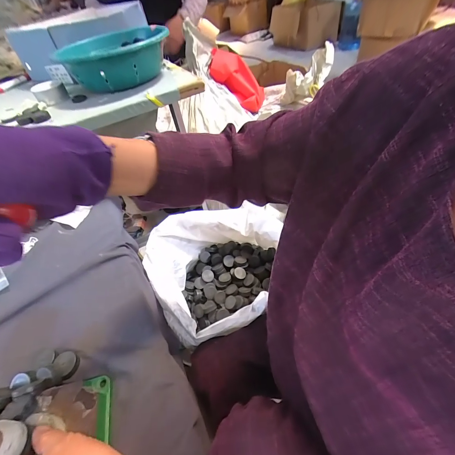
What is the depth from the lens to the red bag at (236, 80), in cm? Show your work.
Edges: (211, 54), (263, 102)
True span across the line of sight ≈ 30.1 cm
Span in the image = √((263 - 211)² + (102 - 54)²) = 71 px
Focal length ≈ 250 px
Distance = focal length × true span / span in the image = 250 × 30.1 / 71 = 106.0 cm
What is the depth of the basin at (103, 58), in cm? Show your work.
Edges: (52, 58), (168, 35)
True span across the line of sight ≈ 28.1 cm
Span in the image = √((168 - 52)² + (58 - 35)²) = 118 px
Distance = focal length × true span / span in the image = 250 × 28.1 / 118 = 59.5 cm
